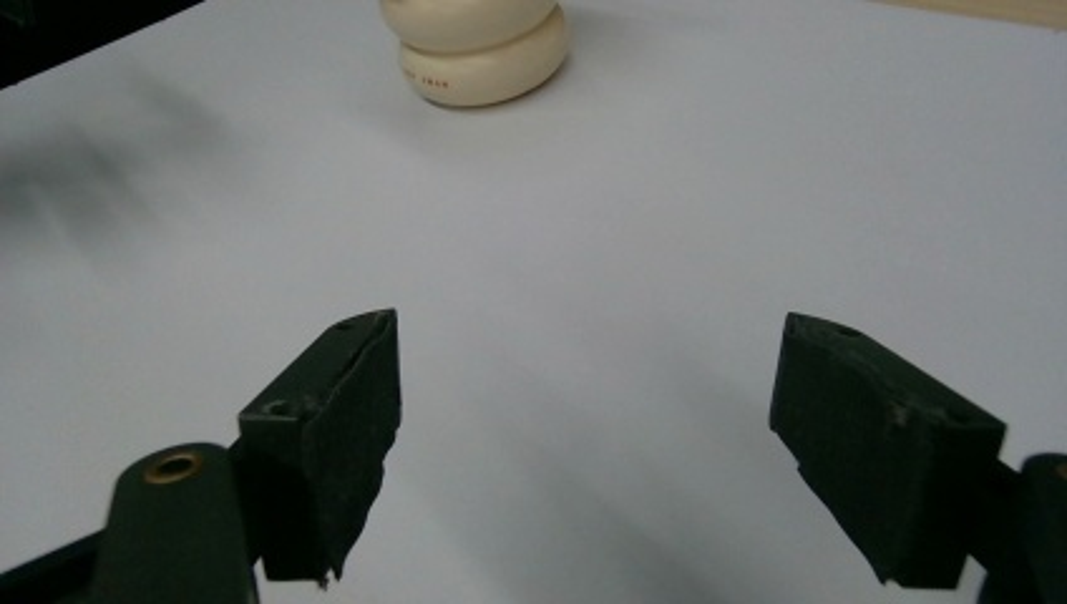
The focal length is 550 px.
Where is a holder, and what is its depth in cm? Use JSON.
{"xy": [481, 46], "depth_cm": 28.5}
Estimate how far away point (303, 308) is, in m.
0.240
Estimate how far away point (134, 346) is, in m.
0.243
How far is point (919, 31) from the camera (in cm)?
29.3
